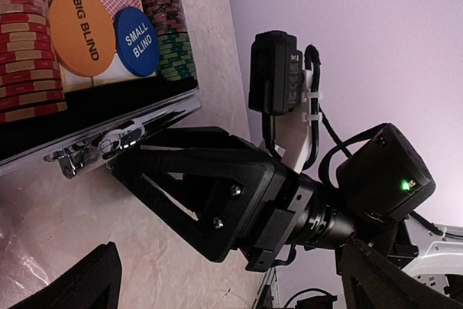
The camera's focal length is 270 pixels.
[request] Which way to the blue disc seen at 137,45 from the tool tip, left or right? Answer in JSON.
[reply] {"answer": "left"}
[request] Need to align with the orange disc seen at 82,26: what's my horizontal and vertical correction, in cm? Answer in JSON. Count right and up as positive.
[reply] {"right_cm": -7.2, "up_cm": 8.1}
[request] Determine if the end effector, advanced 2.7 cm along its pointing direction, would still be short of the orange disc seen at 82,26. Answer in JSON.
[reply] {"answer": true}
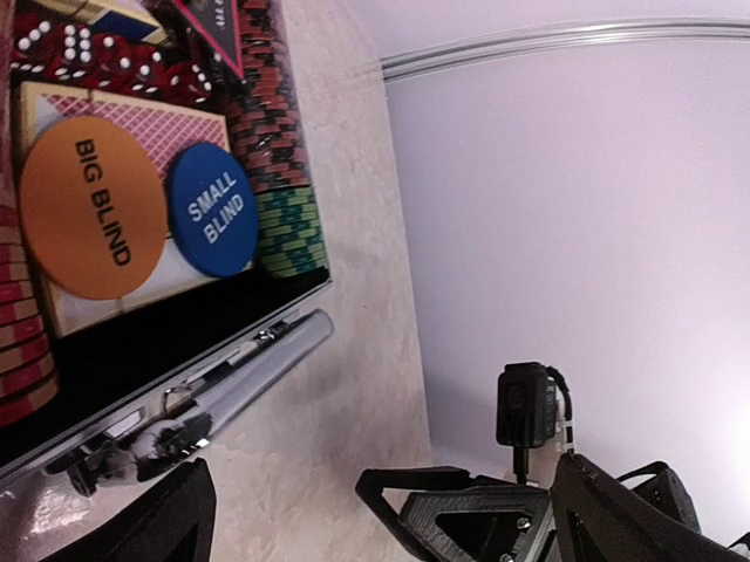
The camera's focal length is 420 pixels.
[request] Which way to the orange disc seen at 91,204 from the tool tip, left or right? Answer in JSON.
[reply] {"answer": "left"}
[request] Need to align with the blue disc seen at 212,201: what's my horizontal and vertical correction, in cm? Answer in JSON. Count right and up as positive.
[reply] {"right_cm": -5.7, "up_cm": 5.3}
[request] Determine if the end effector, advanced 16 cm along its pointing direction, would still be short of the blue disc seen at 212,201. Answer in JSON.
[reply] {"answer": false}
